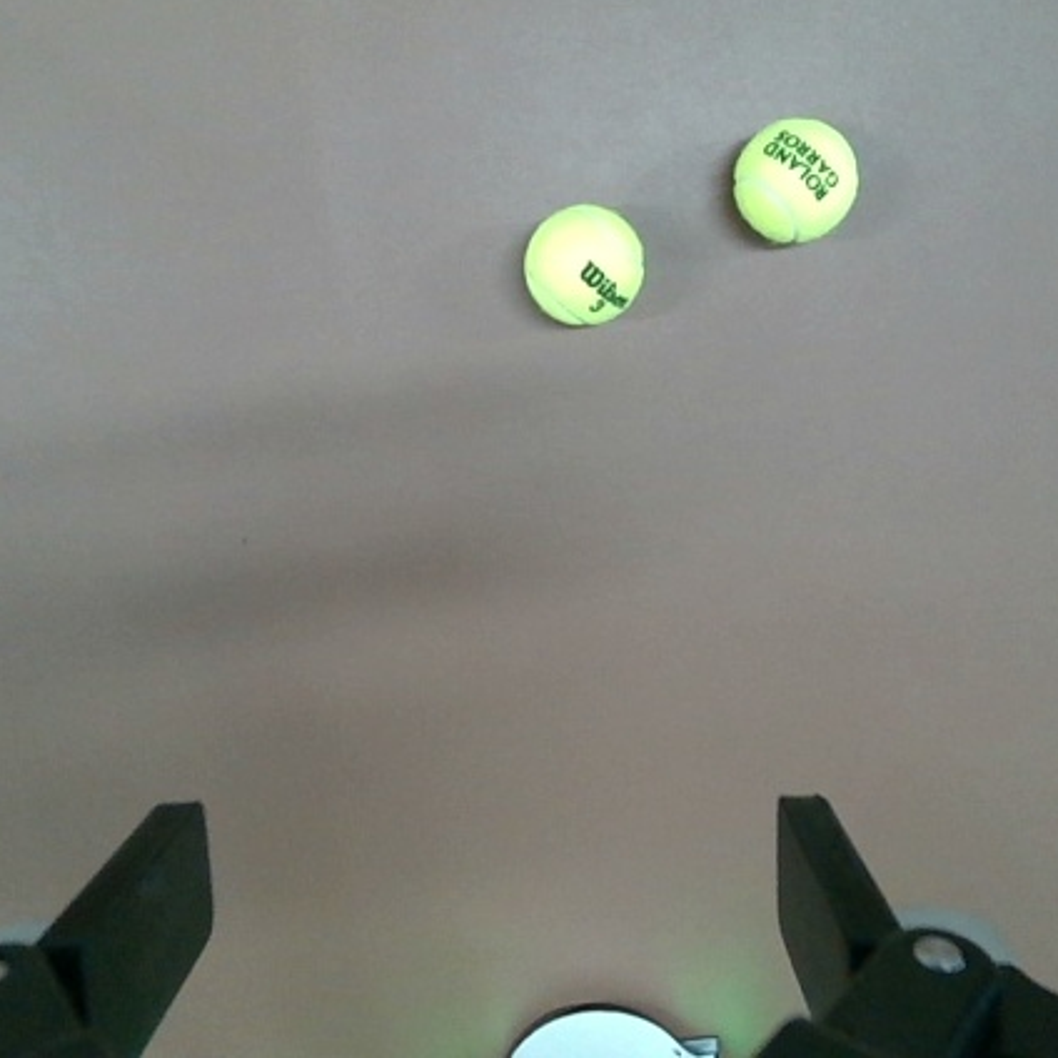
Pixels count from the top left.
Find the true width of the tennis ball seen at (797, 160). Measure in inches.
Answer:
about 2.6 in
